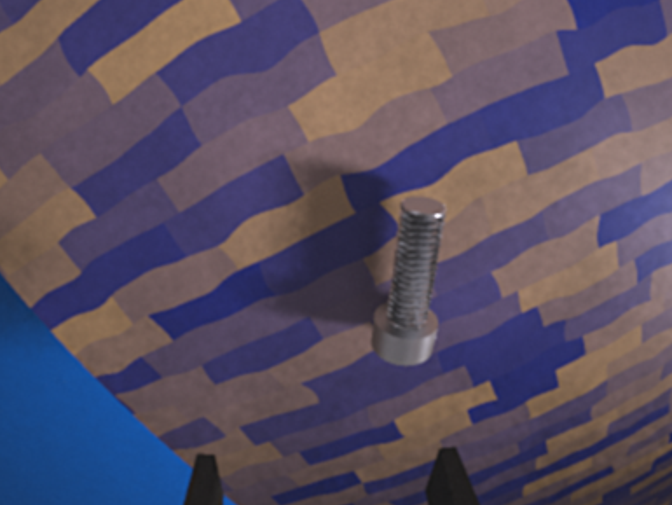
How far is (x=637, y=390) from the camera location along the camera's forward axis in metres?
0.24

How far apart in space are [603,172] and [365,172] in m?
0.10

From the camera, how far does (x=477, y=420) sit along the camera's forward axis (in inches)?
9.08

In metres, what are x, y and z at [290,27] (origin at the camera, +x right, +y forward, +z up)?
(-0.013, 0.134, 0.070)

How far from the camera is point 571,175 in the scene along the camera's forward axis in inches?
6.56

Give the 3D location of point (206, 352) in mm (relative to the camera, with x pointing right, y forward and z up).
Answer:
(-55, 192, -42)

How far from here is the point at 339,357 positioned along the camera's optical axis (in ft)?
0.65

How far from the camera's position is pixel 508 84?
5.83 inches

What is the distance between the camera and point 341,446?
23.1 cm

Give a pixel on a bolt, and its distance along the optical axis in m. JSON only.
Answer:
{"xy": [411, 285], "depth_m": 0.162}

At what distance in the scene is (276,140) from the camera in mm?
151

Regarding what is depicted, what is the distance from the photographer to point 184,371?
19.7cm
